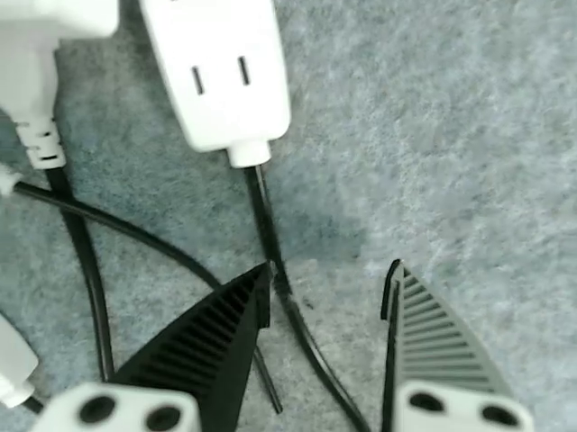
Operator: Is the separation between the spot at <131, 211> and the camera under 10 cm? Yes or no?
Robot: no
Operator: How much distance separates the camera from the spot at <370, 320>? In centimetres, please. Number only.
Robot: 14.3
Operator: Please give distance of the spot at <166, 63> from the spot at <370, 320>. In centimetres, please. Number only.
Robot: 10.4
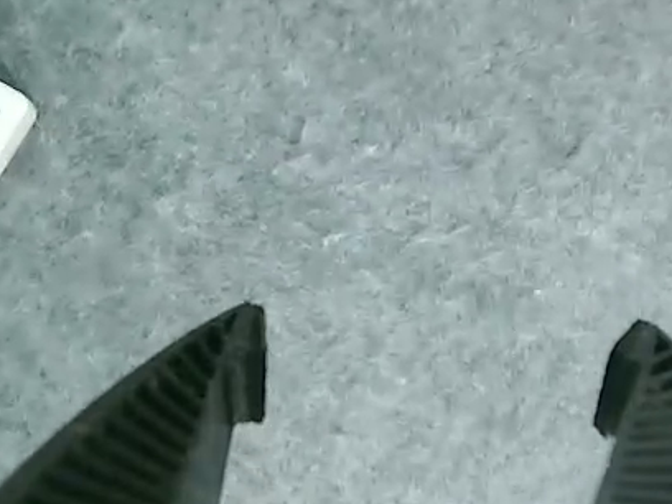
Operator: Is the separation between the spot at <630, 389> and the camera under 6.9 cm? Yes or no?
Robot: no
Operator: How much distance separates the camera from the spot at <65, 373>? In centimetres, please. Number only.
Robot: 24.4
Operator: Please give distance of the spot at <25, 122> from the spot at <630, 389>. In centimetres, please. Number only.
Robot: 19.8
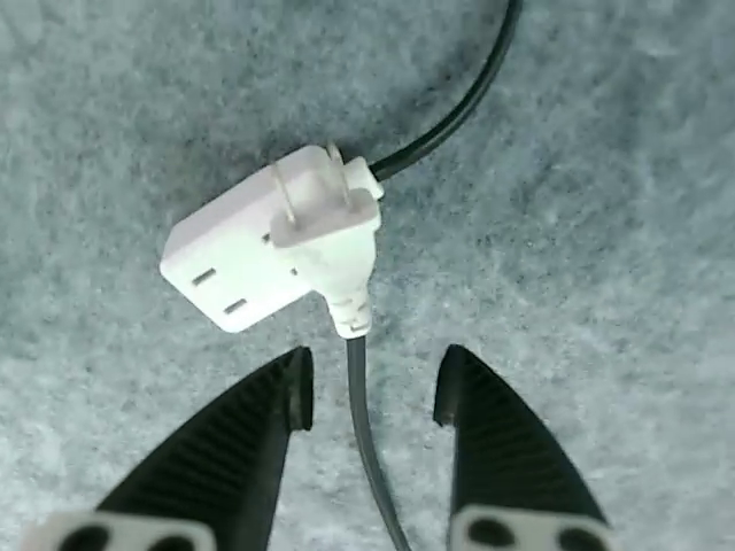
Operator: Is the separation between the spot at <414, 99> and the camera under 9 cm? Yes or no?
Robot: no
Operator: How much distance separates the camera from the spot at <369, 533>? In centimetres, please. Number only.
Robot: 22.4
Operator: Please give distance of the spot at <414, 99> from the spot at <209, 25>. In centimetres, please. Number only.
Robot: 5.8
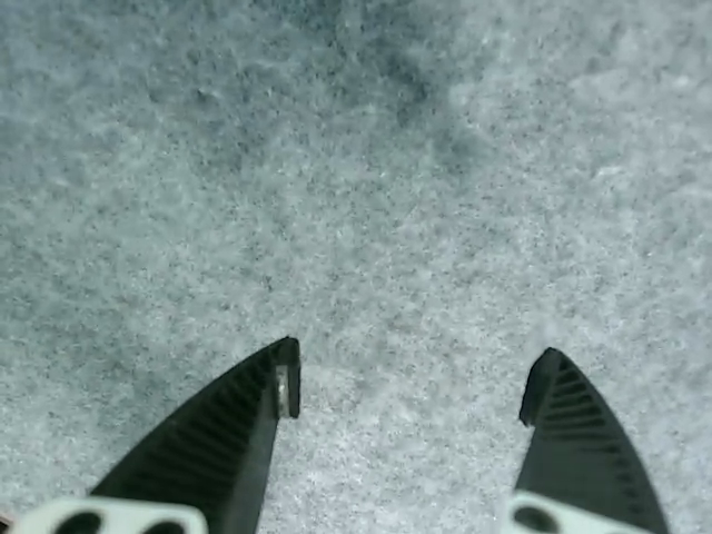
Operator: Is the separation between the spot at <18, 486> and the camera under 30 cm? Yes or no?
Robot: yes
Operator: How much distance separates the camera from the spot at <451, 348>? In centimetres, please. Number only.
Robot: 18.7
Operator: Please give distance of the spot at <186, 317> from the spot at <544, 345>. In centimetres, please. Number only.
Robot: 13.1
